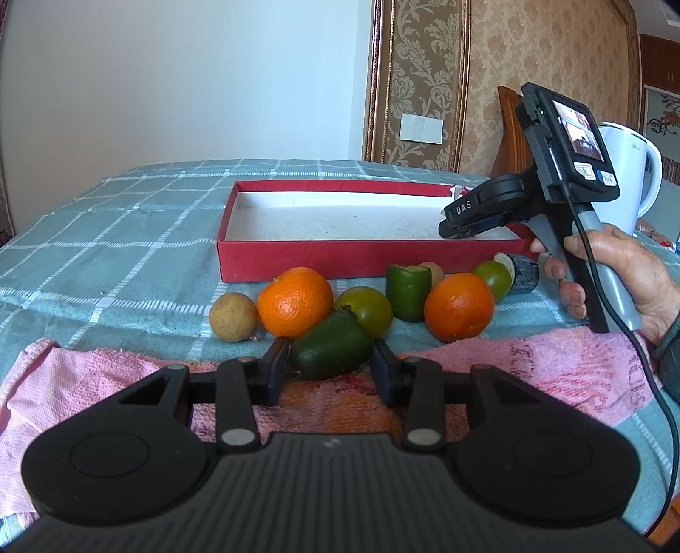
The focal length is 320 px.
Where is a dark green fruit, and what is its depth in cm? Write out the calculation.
Position in the image: (336, 346)
Opposite edges: (298, 372), (362, 328)
Span in pixels = sqrt((362 - 298)^2 + (372 - 328)^2) = 78 px
Physical span ≈ 3.6 cm
Distance = focal length * physical span / span in pixels = 320 * 3.6 / 78 = 14.8 cm
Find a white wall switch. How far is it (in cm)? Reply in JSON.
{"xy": [416, 127], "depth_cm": 95.0}
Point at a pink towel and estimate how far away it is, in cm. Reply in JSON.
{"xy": [591, 371], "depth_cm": 14.3}
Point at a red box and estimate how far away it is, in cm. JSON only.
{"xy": [343, 229], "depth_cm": 33.2}
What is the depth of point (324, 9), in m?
0.74
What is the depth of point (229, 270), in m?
0.22
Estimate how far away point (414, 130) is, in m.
0.95
